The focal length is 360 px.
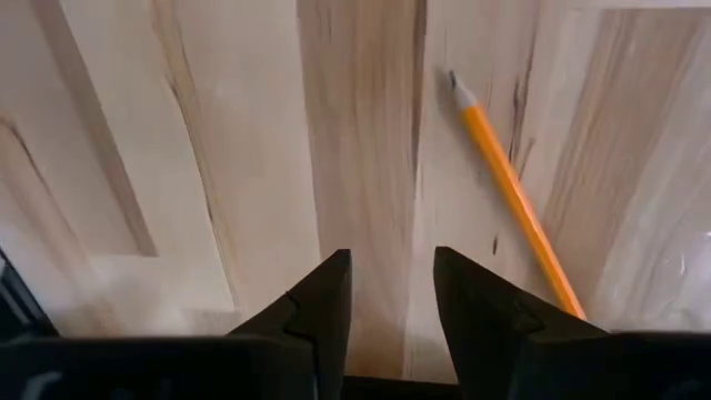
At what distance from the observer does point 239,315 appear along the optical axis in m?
0.197

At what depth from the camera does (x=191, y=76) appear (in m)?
0.135

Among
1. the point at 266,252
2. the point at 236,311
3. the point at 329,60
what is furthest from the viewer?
the point at 236,311

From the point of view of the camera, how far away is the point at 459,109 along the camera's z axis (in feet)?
0.432

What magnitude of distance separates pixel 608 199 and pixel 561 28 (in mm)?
70

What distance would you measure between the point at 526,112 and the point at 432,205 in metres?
0.050

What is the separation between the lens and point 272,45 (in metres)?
0.127

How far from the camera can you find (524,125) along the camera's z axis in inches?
5.18

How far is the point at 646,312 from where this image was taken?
16.8 centimetres

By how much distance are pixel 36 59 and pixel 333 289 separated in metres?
0.154

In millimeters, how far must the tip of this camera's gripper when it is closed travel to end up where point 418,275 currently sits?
66

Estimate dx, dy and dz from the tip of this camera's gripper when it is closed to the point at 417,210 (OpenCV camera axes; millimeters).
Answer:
(13, -14, 44)

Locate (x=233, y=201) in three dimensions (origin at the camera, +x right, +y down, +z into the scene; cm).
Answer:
(-5.7, 0.1, 16.1)

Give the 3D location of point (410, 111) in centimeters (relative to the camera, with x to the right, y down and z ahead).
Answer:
(1.8, -3.3, 13.3)

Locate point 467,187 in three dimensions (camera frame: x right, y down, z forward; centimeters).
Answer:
(4.2, -0.5, 14.6)

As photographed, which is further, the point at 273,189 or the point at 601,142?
the point at 273,189

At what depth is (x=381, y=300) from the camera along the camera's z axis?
181 millimetres

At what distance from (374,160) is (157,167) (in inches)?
3.74

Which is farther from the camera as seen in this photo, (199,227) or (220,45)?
(199,227)

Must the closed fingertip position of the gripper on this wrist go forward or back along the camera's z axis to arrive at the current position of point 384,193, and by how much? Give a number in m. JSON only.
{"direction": "forward", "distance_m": 0.042}

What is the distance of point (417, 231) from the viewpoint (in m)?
0.159

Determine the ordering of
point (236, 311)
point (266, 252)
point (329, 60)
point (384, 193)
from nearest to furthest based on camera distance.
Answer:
point (329, 60)
point (384, 193)
point (266, 252)
point (236, 311)

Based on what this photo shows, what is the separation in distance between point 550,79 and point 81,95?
0.178 m

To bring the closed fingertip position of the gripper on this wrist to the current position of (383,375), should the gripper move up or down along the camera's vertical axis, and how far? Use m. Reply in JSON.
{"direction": "down", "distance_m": 0.084}

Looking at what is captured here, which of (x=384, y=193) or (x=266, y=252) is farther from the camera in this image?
(x=266, y=252)

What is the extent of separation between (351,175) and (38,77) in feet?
0.425

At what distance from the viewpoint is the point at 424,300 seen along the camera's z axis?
178 mm
